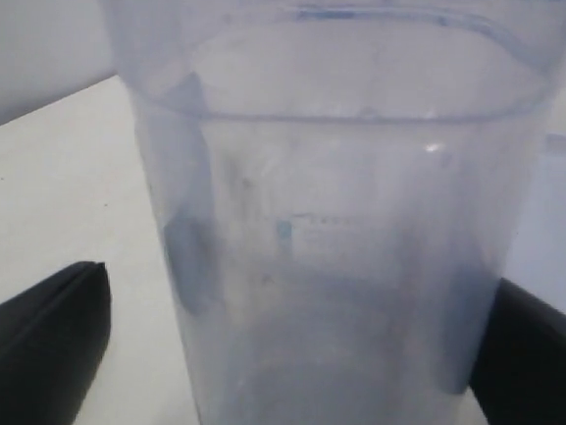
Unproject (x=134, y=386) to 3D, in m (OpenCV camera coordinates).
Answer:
(-0.054, 0.064, 0.183)

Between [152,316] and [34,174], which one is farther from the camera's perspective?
[34,174]

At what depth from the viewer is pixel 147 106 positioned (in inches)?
15.15

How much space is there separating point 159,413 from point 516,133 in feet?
0.926

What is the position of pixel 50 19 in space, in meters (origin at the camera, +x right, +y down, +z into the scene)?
(-0.196, -0.163, 0.409)

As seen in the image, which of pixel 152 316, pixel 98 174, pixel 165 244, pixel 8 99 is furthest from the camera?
pixel 8 99

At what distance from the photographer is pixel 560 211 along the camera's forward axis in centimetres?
25.8

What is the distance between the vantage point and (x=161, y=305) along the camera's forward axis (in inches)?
8.48

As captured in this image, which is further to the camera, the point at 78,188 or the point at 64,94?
the point at 64,94

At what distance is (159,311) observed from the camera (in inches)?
8.38

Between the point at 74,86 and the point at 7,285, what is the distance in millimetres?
272

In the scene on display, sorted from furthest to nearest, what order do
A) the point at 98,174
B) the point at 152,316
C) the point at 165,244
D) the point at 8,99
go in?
the point at 8,99, the point at 98,174, the point at 165,244, the point at 152,316

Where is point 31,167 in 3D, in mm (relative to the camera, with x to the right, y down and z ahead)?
(-165, -30, 322)

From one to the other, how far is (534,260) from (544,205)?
0.051 m

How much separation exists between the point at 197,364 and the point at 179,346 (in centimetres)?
1.2

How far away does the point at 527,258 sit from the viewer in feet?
0.748

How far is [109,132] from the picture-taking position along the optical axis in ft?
1.189

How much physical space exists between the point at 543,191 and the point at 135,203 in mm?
234

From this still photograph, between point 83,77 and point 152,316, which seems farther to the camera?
point 83,77

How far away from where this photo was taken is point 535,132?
1.088 feet

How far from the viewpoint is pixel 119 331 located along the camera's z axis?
0.204 m

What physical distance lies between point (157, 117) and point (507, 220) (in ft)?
0.824

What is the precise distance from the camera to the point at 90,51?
45.4cm
